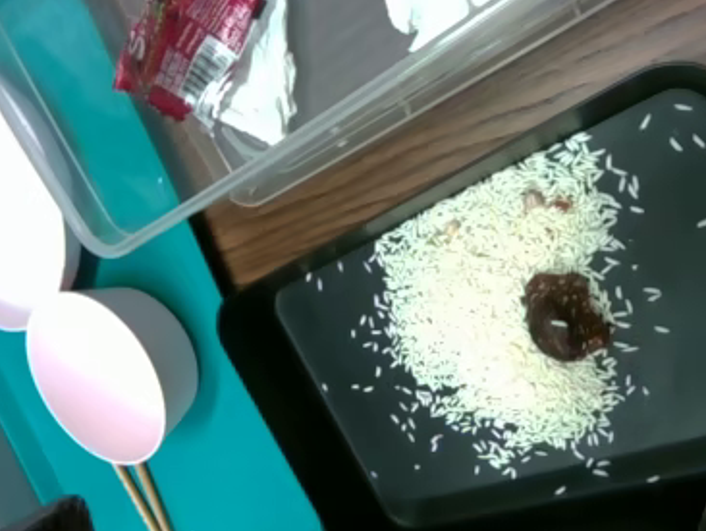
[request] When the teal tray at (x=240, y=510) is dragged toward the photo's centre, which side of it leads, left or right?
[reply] right
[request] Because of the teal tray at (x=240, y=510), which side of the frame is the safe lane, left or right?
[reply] right
